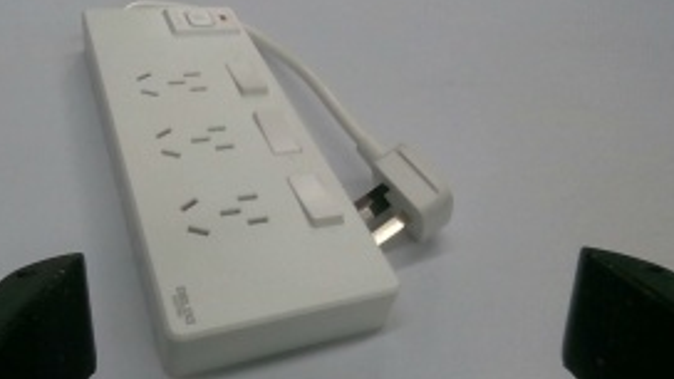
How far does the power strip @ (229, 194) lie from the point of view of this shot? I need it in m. 0.211 m.
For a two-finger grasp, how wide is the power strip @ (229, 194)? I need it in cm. 8.6 cm.
